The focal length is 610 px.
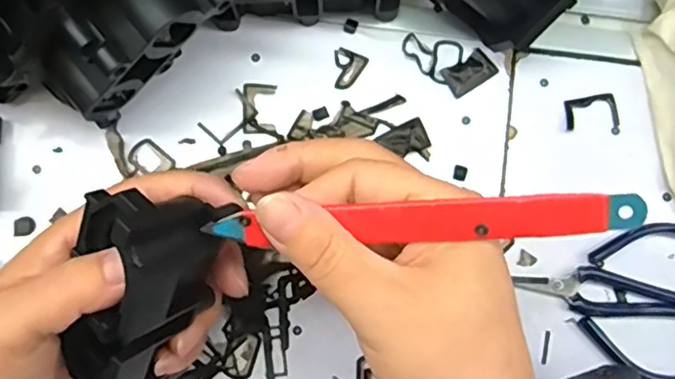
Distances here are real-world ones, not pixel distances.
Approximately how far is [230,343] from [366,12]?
19.2 cm

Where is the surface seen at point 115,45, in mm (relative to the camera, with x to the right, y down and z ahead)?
(-98, -64, 268)

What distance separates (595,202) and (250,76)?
7.79 inches

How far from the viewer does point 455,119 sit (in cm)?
32.6

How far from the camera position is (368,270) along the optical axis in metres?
0.204

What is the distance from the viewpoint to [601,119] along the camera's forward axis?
325 mm

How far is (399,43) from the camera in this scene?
33.2 centimetres

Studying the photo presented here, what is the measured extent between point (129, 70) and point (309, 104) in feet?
0.317

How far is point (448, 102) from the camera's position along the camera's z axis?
1.073ft

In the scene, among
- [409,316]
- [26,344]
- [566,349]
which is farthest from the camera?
[566,349]

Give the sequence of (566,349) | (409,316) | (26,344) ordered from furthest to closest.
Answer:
(566,349) > (26,344) > (409,316)

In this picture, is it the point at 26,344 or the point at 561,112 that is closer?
the point at 26,344

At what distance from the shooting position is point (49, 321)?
0.721 feet

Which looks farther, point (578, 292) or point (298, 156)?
point (578, 292)

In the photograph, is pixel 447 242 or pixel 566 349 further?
pixel 566 349

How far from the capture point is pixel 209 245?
23.6 centimetres

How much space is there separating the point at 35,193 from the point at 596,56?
1.024 feet

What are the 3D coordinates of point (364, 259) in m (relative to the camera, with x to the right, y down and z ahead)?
(0.009, 0.024, 0.206)

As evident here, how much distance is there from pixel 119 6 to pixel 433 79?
162 millimetres

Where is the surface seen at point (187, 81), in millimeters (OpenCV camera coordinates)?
(-82, -59, 330)

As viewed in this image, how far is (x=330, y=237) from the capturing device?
20.7cm

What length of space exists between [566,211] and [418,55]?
0.157 metres

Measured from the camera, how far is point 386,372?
0.202m
